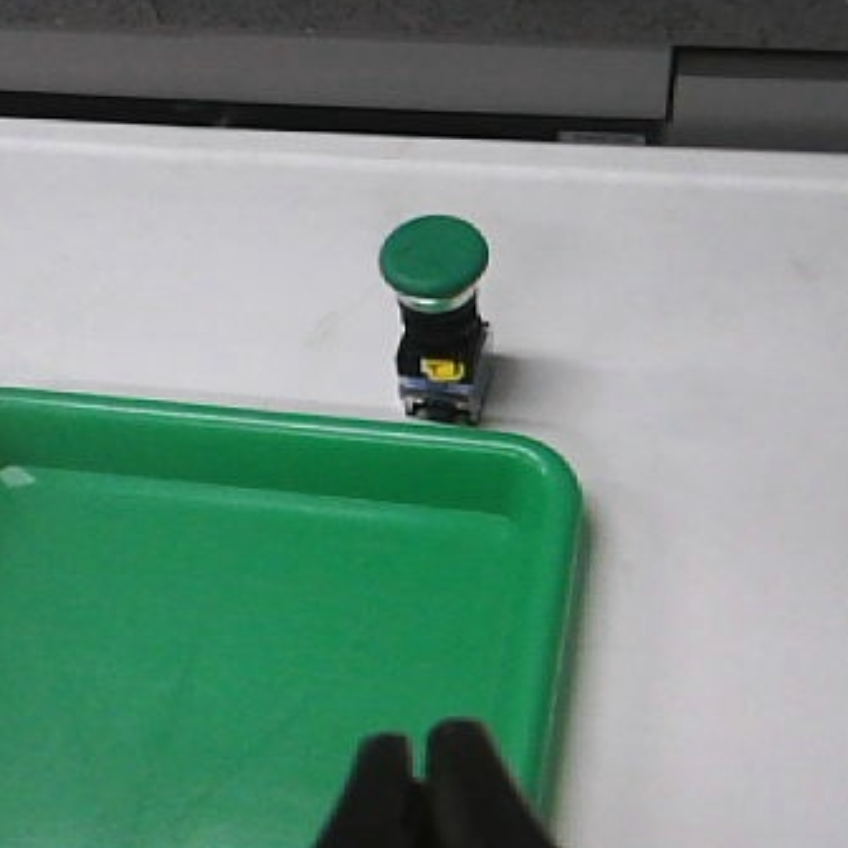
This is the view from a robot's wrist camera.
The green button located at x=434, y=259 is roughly 0.037m across.
